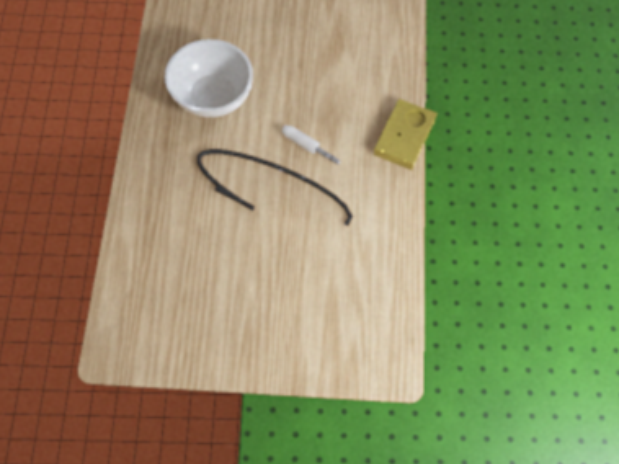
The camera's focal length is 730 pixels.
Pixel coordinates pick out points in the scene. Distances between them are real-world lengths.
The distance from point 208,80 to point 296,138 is 12.3cm.
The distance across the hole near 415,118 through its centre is 2.2cm.
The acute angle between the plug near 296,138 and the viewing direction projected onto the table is 56 deg.
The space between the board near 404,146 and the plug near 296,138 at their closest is 3.7cm.
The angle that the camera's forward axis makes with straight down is 25 deg.
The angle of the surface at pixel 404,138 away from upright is 89 deg.
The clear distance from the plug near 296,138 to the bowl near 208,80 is 5.0cm.
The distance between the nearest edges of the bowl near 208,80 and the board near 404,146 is 14.4cm.
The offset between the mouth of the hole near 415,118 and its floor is 0.5cm.
